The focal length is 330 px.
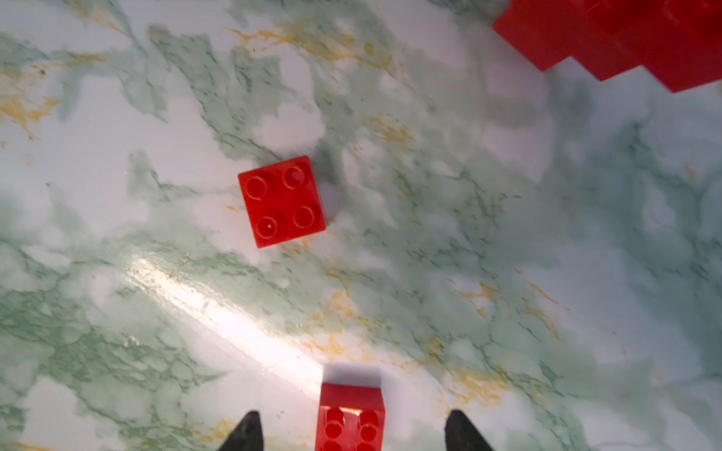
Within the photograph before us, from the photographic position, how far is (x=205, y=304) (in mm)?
163

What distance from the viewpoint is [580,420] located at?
185mm

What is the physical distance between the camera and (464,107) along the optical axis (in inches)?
6.68

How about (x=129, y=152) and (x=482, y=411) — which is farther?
(x=482, y=411)

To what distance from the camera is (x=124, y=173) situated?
0.156 meters

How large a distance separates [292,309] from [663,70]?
16.9 centimetres

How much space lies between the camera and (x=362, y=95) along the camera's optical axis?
16.5cm

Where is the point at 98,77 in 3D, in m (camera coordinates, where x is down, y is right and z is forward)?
(-0.065, -0.124, 0.153)

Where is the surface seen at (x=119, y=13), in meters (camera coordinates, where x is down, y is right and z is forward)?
(-0.092, -0.113, 0.152)

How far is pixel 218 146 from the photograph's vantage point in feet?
0.524

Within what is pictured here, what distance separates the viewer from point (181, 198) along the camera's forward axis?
0.159m

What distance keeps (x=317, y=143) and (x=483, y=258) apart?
10.1 cm

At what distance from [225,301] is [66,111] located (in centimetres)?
11.2

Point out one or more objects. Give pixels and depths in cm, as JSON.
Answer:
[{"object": "loose brick", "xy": [349, 430], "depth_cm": 15.3}]

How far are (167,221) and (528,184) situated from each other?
0.597 ft

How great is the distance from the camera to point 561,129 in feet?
0.573
